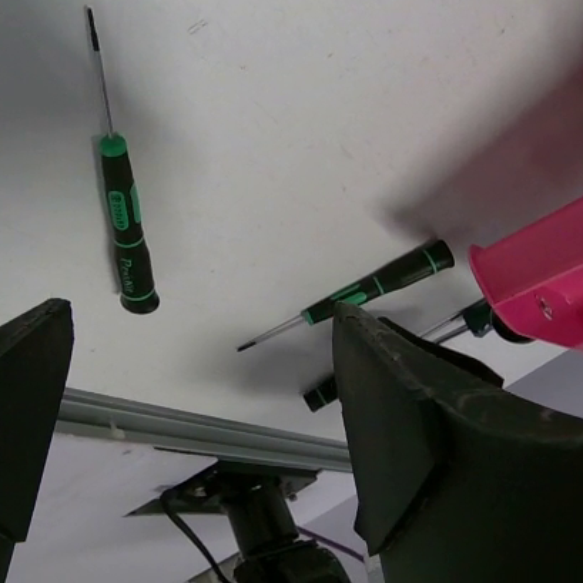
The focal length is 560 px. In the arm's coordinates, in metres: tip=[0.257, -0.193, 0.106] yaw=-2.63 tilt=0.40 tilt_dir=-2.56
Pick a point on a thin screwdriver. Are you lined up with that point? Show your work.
Thin screwdriver: at (428, 258)
Spot straight below the gripper: (111, 123)
Offset right in the image ≈ 0.175 m
Offset up in the image ≈ -0.142 m
Image right, in the arm's axes = (cos(yaw), sin(yaw)) = (cos(-2.63), sin(-2.63)) = (-0.872, -0.490)
Image up, in the arm's axes = (-sin(yaw), cos(yaw)) = (0.490, -0.872)
Move = offset right × image right + offset up × image up = 0.175 × (-0.872, -0.490) + (-0.142) × (0.490, -0.872) = (-0.222, 0.038) m
Goal = tip + move = (0.257, -0.193) + (-0.222, 0.038) = (0.035, -0.155) m
Length of the move = √((-0.222)² + 0.038²) = 0.225 m
Lined up (within 0.02 m)? 0.225 ≥ 0.02, so no
